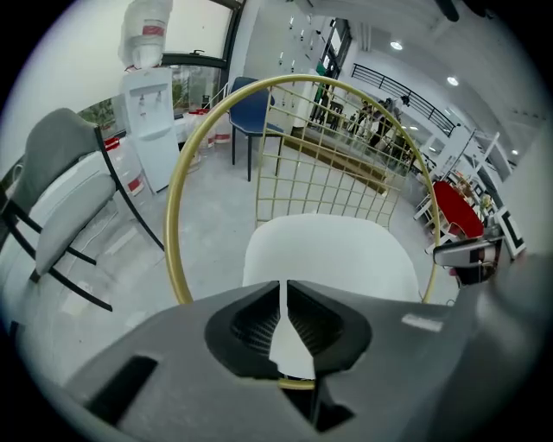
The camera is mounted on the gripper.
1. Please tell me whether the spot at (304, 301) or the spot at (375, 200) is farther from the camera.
The spot at (375, 200)
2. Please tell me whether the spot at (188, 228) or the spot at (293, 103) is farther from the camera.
The spot at (293, 103)
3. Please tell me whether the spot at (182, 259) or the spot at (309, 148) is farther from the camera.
The spot at (309, 148)
